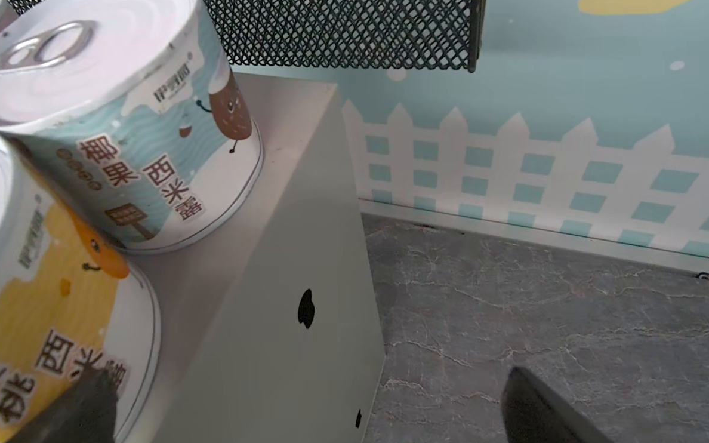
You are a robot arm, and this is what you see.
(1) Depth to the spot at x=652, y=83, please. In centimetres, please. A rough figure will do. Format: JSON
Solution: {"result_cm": 36}
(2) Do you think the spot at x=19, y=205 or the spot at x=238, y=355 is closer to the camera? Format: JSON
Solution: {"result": "spot at x=19, y=205"}
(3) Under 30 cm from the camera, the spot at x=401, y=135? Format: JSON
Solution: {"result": false}
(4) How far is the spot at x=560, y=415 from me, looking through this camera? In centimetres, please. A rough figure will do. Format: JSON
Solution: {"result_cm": 9}
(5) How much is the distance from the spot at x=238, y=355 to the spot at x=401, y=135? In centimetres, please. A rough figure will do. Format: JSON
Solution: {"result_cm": 38}
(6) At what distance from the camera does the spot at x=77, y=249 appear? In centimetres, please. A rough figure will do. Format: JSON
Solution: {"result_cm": 9}
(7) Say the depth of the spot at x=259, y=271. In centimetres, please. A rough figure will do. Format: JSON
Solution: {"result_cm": 14}
